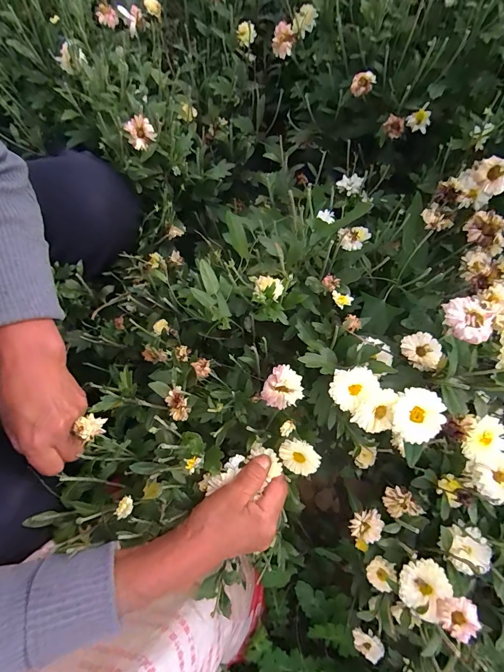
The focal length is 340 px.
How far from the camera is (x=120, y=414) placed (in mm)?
415

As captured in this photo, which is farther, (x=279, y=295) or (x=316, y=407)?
(x=316, y=407)

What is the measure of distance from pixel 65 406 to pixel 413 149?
543 millimetres

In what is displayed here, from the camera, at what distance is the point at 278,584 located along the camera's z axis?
0.575 metres

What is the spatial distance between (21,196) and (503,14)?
20.09 inches

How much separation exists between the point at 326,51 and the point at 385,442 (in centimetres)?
49.0

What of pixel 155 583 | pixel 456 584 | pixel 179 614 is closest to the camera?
pixel 155 583

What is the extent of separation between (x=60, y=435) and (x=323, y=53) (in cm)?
54.9

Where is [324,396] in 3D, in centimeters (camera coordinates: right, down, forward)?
(7.9, 6.5, 37.5)

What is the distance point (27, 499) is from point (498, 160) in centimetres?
55.6

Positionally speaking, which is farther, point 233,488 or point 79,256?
point 79,256

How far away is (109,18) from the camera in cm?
44.4

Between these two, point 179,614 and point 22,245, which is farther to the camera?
point 179,614

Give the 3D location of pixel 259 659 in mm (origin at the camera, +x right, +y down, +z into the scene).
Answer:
(11, 517, 551)

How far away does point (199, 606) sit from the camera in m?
0.387

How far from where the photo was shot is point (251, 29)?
47.4cm

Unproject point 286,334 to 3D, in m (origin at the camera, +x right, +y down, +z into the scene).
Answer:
(0.041, -0.002, 0.405)

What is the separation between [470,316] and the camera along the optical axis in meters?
0.283

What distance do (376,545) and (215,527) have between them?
0.634 ft

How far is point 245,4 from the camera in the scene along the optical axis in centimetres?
54.1

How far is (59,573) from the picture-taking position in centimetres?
26.4

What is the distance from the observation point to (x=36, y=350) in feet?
1.048

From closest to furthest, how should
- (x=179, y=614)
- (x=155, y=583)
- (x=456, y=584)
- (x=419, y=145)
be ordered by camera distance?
(x=155, y=583) → (x=456, y=584) → (x=179, y=614) → (x=419, y=145)
